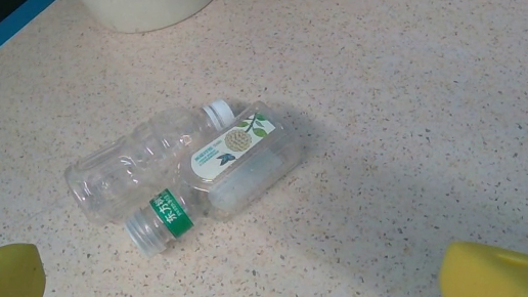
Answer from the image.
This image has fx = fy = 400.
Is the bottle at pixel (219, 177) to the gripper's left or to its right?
Left

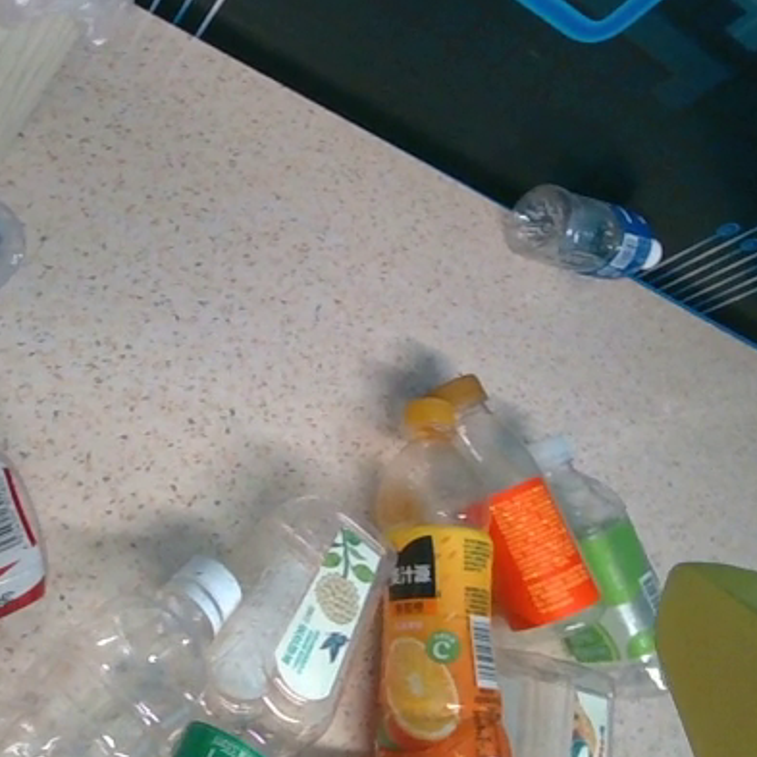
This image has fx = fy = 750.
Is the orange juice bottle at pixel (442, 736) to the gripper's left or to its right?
Right

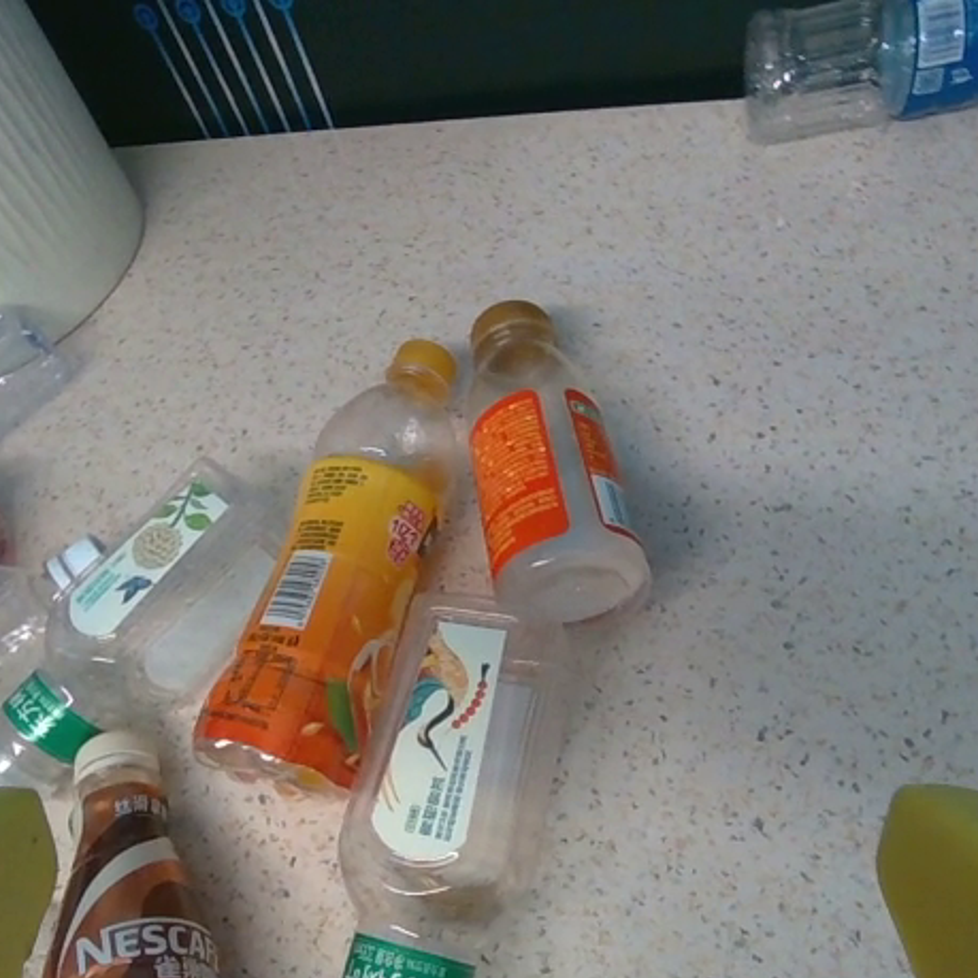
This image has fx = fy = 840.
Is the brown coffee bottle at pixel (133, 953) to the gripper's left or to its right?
Left

